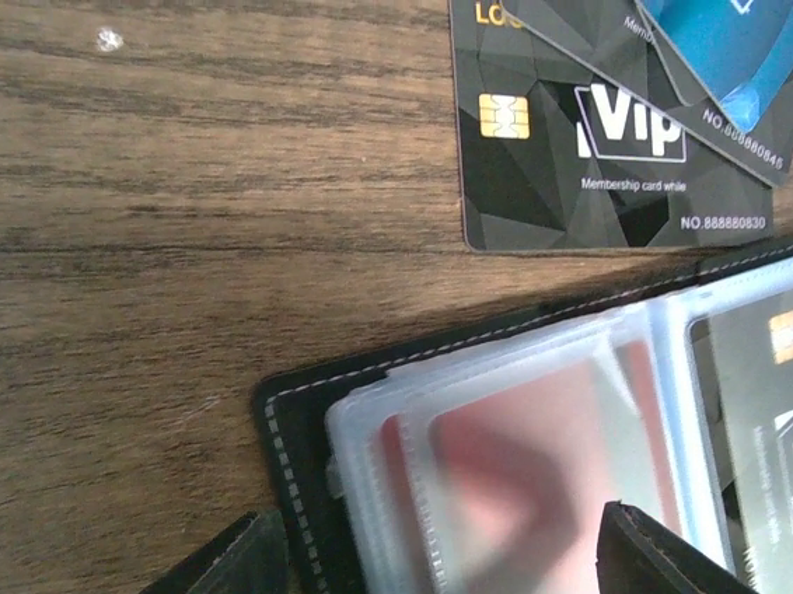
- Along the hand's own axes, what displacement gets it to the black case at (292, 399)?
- Left by 2.7 cm / up by 2.1 cm / forward by 1.2 cm
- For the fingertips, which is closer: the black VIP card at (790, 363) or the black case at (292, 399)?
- The black case
